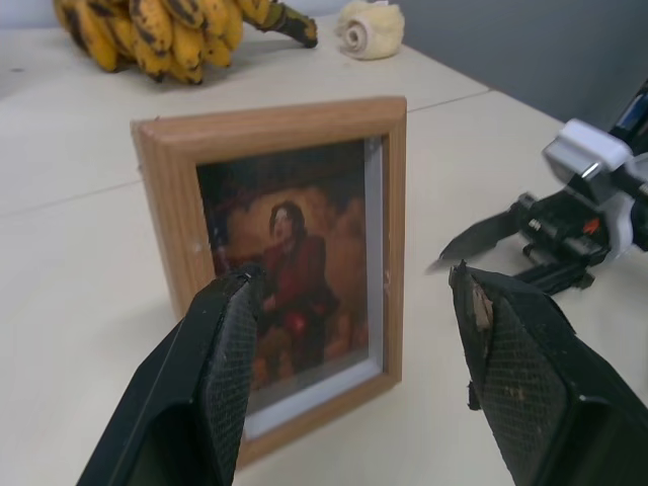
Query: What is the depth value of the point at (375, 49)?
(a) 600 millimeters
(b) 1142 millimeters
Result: a
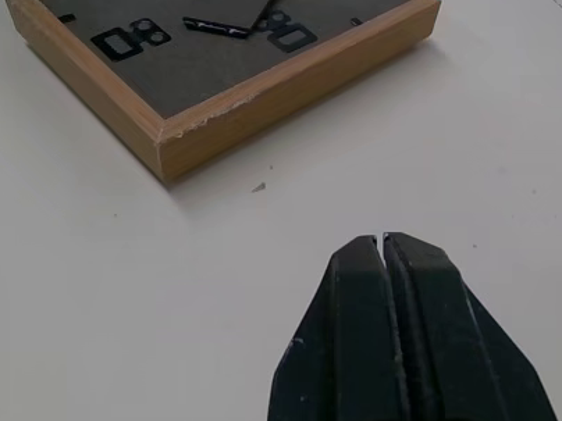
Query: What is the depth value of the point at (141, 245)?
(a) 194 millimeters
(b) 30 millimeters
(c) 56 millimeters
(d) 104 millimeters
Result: a
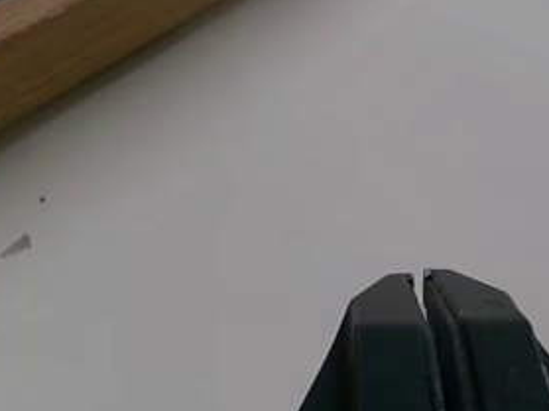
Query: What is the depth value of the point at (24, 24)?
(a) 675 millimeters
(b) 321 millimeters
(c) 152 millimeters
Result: c
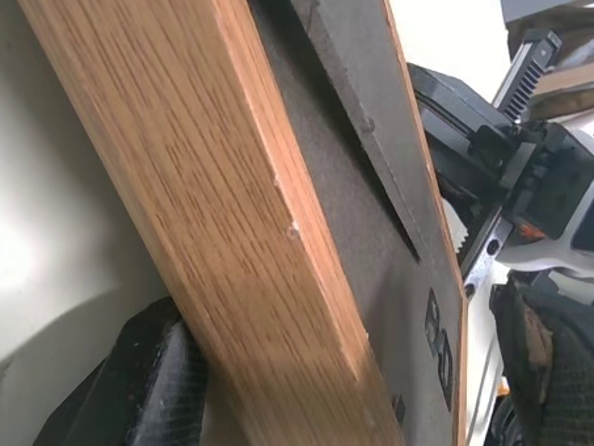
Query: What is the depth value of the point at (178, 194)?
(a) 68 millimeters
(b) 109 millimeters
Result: a
